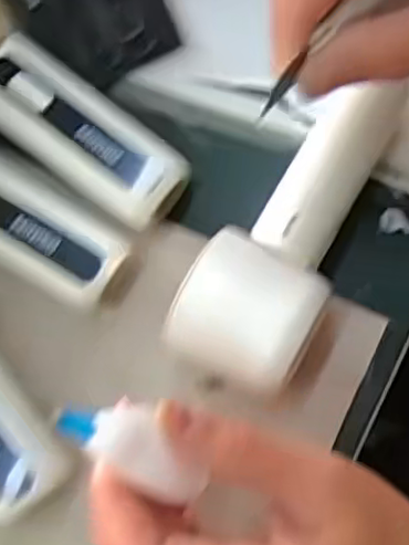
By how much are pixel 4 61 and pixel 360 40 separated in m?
0.177

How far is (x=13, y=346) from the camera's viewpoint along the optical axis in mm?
345

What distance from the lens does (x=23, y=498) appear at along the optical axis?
0.983 ft

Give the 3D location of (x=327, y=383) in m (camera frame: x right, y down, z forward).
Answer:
(0.056, 0.050, 0.319)

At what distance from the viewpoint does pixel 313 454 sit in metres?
0.265

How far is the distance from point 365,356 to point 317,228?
0.067 metres

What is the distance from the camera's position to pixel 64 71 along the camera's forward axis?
0.343 metres

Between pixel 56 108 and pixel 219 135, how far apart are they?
77mm

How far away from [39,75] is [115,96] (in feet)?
0.146

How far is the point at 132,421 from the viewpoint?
23.4 cm

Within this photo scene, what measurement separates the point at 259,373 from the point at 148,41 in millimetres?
180

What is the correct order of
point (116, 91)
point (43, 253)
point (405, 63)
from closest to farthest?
point (405, 63) < point (43, 253) < point (116, 91)

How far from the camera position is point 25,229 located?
0.325 metres

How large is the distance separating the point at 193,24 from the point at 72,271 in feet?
0.467

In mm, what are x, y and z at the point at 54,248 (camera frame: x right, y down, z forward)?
(-64, -10, 324)

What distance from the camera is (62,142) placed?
1.083ft

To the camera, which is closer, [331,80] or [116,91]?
[331,80]

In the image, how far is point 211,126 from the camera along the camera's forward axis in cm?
35.8

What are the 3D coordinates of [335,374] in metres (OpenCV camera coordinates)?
(0.059, 0.046, 0.321)

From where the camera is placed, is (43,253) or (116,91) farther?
(116,91)

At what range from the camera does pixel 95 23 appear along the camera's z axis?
37.8 centimetres

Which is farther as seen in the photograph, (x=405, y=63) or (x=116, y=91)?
(x=116, y=91)

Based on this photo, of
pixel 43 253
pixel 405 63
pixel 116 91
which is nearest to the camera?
pixel 405 63
